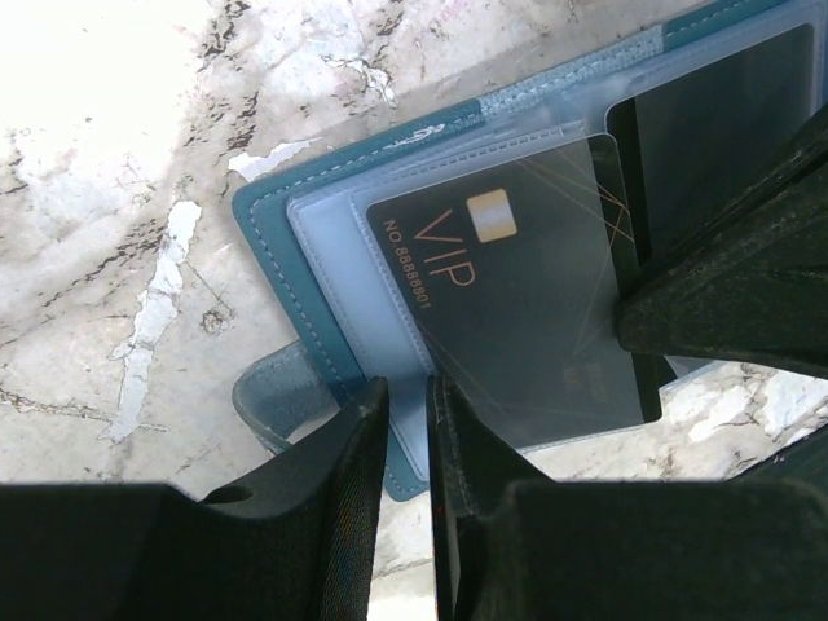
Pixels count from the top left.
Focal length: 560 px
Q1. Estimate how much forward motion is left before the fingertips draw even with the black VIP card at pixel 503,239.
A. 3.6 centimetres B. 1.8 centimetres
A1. B. 1.8 centimetres

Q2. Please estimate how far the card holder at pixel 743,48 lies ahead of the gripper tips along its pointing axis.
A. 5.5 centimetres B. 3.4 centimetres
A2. A. 5.5 centimetres

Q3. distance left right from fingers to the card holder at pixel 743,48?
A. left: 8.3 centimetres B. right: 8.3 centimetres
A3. B. right: 8.3 centimetres

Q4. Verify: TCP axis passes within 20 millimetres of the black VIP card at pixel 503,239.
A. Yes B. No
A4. B. No

